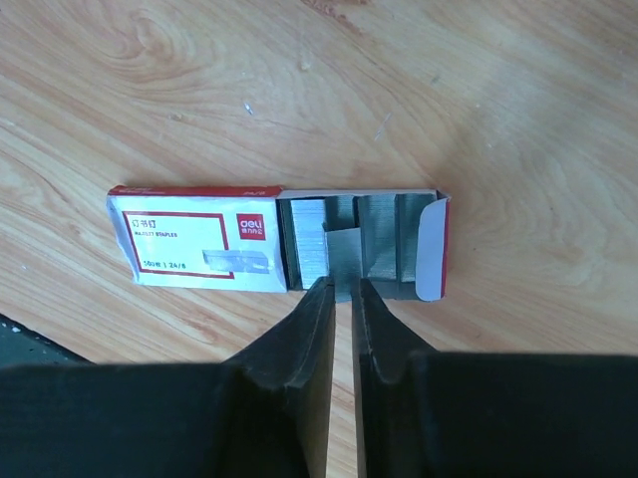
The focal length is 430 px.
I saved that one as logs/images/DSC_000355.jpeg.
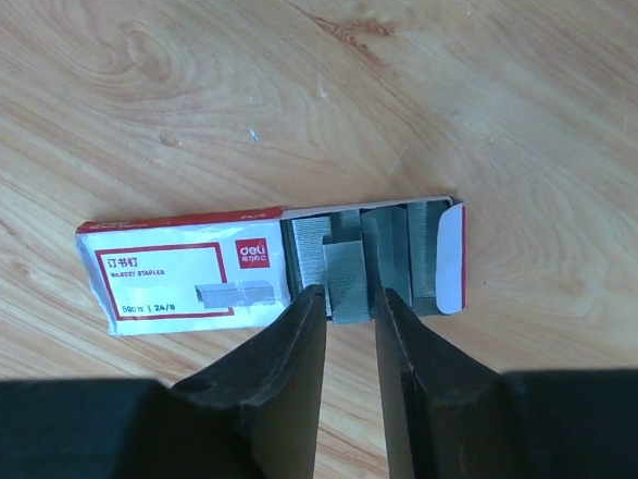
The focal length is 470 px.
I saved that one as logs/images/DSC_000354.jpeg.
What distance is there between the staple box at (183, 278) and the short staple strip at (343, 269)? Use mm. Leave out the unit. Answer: 54
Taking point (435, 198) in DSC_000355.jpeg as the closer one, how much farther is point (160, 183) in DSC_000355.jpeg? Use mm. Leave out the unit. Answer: 30
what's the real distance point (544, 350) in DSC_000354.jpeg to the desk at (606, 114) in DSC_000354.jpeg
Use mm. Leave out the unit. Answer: 86
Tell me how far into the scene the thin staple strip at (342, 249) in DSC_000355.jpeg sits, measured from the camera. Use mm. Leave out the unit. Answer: 149
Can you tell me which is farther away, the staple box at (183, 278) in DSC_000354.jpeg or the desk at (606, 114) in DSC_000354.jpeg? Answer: staple box
